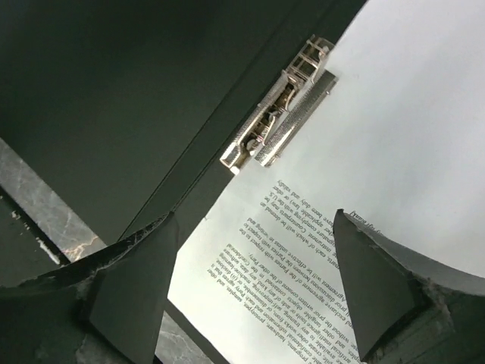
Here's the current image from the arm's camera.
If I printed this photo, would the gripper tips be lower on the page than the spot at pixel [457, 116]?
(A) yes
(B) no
A
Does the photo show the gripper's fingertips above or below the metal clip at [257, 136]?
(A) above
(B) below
B
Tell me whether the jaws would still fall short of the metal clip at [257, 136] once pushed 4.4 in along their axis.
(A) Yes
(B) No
B
